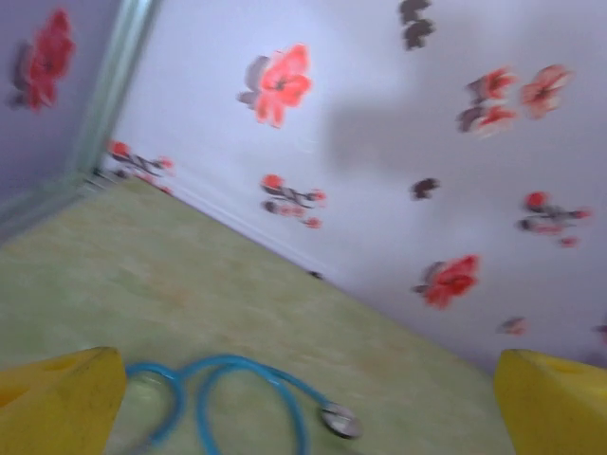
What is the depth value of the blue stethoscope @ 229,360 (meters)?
Around 0.379 meters
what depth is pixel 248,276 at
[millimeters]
Around 536 millimeters
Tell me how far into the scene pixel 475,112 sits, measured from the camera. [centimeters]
Around 52.3 centimeters
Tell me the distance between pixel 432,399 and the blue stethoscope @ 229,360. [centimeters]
Around 32.1 centimeters
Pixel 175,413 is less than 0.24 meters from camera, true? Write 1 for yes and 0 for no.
0
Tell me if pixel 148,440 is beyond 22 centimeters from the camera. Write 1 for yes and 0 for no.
1
